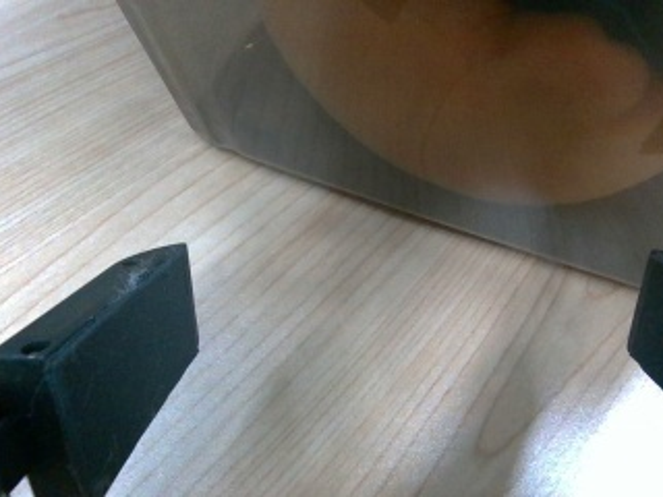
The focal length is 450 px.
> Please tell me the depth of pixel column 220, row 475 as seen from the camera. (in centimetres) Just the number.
11.2
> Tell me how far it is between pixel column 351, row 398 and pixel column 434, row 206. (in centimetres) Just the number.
6.0
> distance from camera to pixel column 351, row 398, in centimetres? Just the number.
12.0
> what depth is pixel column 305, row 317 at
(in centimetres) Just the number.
13.1
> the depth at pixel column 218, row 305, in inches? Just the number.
5.2
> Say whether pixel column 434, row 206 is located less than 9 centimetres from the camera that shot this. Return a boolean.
false
